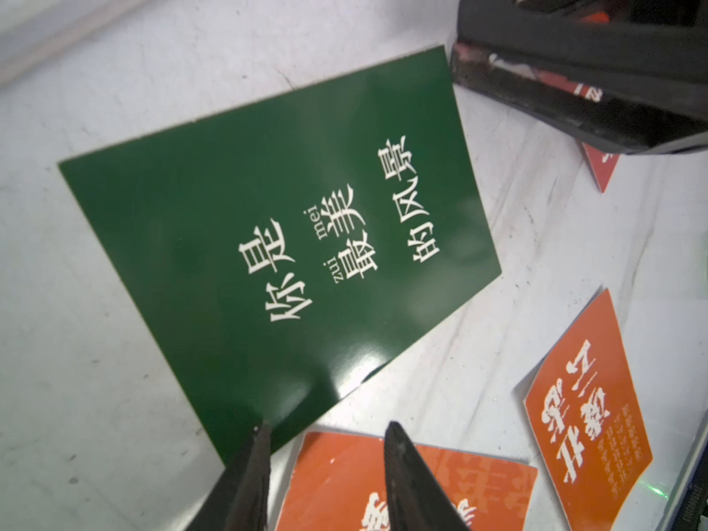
<question>On a slide of this picture viewed from its printed side, which way from the orange card @ column 583, row 410 is the green card @ column 288, row 222, left or right?</question>
<answer>left</answer>
<question>If the photo is rotated 90 degrees clockwise, which ends up farther right: the green card @ column 288, row 222 or the orange card @ column 583, row 410?</question>
<answer>the green card</answer>
<question>If someone said the camera shows the orange card @ column 583, row 410 on the gripper's right, would you disagree or agree?</question>
<answer>agree</answer>
